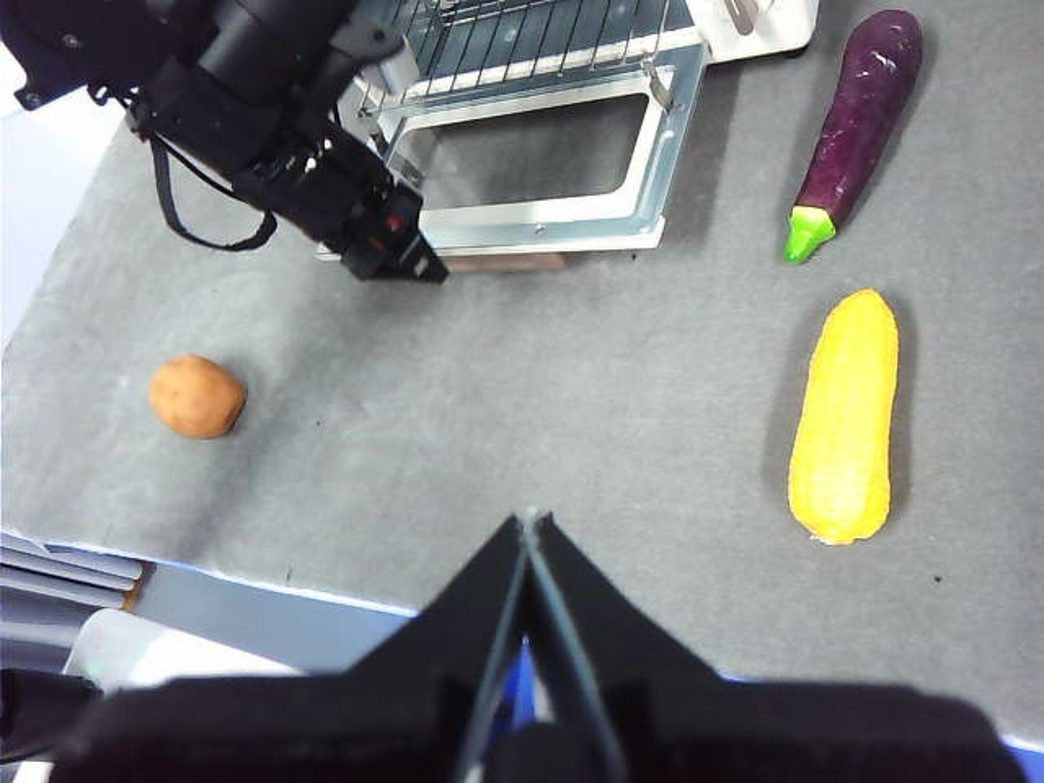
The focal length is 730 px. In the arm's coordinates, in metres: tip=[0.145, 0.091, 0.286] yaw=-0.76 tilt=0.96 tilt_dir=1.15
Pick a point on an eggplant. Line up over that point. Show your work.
Eggplant: pixel (883, 49)
Spot straight below the gripper: (780, 706)
Gap right in the image ≈ 0.120 m
Gap up in the image ≈ 0.342 m
Image right, in the arm's axes = (cos(yaw), sin(yaw)) = (cos(-0.76), sin(-0.76)) = (0.725, -0.689)
Image up, in the arm's axes = (-sin(yaw), cos(yaw)) = (0.689, 0.725)
Move = gap right × image right + gap up × image up = 0.120 × (0.725, -0.689) + 0.342 × (0.689, 0.725) = (0.323, 0.165) m
New position = tip + move = (0.145, 0.091) + (0.323, 0.165) = (0.468, 0.256) m
Distance to move = √(0.323² + 0.165²) = 0.363 m
Lined up to begin with (within 0.02 m)? 0.363 ≥ 0.02, so no
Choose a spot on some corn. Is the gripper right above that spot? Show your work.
Corn: pixel (839, 460)
Spot straight below the gripper: (780, 706)
Gap right in the image ≈ 0.050 m
Gap up in the image ≈ 0.100 m
Image right, in the arm's axes = (cos(yaw), sin(yaw)) = (cos(-0.76), sin(-0.76)) = (0.725, -0.689)
Image up, in the arm's axes = (-sin(yaw), cos(yaw)) = (0.689, 0.725)
Move = gap right × image right + gap up × image up = 0.050 × (0.725, -0.689) + 0.100 × (0.689, 0.725) = (0.105, 0.038) m
New position = tip + move = (0.145, 0.091) + (0.105, 0.038) = (0.250, 0.129) m
Distance to move = √(0.105² + 0.038²) = 0.112 m
Lined up (within 0.02 m)? 0.112 ≥ 0.02, so no
